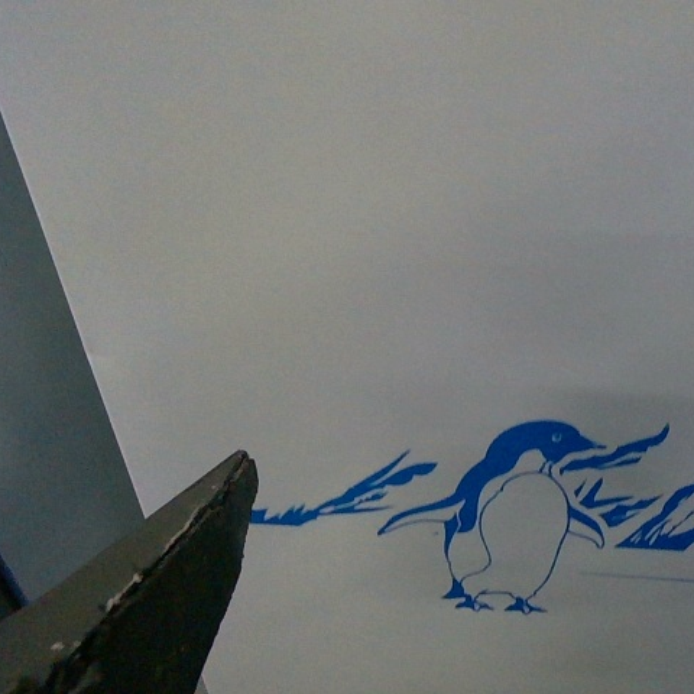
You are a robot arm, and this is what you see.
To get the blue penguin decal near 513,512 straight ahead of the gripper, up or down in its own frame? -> down
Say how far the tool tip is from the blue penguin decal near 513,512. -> 17.1 centimeters
